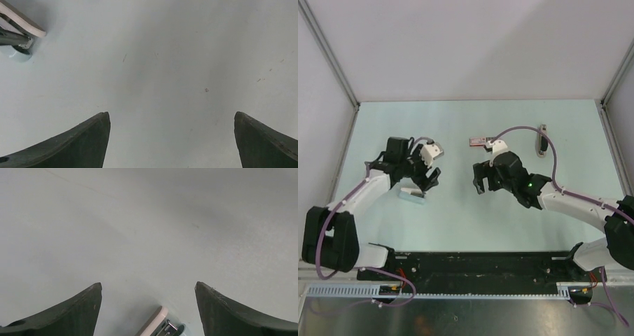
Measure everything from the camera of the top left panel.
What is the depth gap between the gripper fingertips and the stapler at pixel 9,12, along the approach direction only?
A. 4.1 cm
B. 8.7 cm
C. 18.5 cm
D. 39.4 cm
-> C. 18.5 cm
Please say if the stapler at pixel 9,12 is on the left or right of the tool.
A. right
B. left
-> B. left
